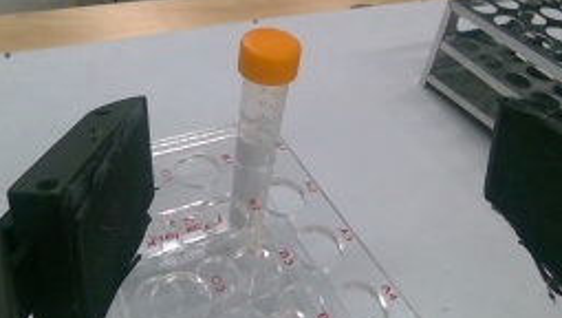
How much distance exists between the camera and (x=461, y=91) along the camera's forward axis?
0.34m

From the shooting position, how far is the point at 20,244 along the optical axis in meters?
0.07

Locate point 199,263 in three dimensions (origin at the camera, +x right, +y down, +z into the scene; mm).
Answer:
(-26, 33, 155)

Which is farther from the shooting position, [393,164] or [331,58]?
[331,58]

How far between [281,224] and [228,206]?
0.02 meters

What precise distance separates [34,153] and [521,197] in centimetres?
25.8

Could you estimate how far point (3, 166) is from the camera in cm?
26.0

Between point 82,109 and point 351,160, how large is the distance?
175 mm

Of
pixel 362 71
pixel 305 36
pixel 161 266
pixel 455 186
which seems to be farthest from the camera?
pixel 305 36

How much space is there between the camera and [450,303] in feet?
0.78

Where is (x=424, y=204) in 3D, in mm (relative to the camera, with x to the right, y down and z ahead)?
(83, 26, 283)

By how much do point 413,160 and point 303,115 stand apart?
7.8 centimetres

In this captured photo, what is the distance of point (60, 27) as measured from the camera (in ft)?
1.33

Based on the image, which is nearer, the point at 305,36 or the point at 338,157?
the point at 338,157

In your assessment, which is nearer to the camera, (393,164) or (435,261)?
(435,261)

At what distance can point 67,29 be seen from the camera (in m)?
0.40

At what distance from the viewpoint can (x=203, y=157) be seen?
0.606 feet

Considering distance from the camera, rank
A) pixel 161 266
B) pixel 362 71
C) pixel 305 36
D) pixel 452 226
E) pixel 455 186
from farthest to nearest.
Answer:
1. pixel 305 36
2. pixel 362 71
3. pixel 455 186
4. pixel 452 226
5. pixel 161 266

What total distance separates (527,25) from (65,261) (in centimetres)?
32.7

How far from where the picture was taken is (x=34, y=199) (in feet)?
0.21

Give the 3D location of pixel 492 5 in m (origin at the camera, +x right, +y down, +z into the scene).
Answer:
(0.149, -0.108, 0.330)

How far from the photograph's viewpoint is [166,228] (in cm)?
16.2

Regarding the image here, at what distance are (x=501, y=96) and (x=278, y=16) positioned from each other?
0.23 m
